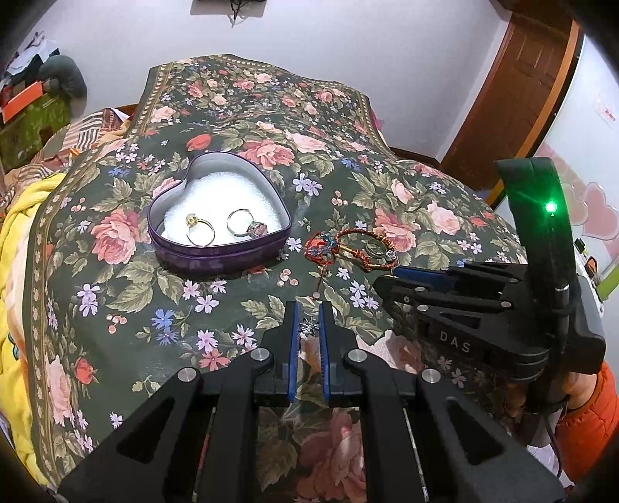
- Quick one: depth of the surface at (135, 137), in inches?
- Roughly 8.2 in from the viewpoint.
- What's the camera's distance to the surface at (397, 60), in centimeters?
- Approximately 120.6 cm.
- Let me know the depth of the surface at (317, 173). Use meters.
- About 0.230 m.
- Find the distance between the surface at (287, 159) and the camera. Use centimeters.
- It's 23.0 cm away.
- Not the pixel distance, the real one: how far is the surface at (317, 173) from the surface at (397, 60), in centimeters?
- About 170.6 cm apart.
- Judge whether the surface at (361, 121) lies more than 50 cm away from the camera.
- Yes.
